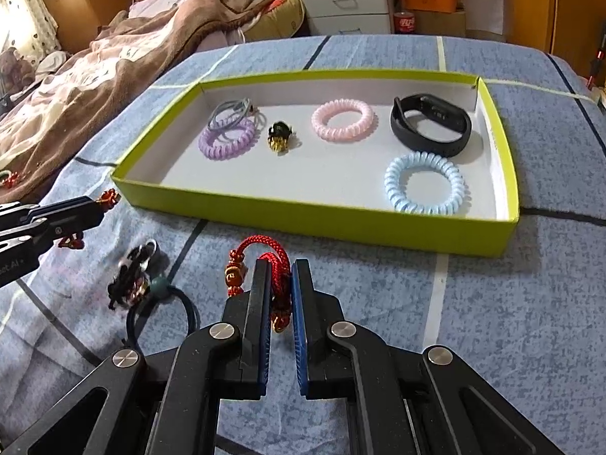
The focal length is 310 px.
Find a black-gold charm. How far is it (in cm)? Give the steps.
Pixel: (279, 135)
Edge pixels: (274, 151), (283, 122)
Size in the image = √((283 - 274)² + (151 - 122)²) = 30 px
Real size ≈ 2.4 cm
Distance from the camera = focal length × real size / size in the image = 310 × 2.4 / 30 = 24.8 cm
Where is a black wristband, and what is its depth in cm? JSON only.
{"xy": [431, 106], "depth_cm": 21.4}
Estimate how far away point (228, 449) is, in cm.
10.5
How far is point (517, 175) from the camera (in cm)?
16.6
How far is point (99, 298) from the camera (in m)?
0.19
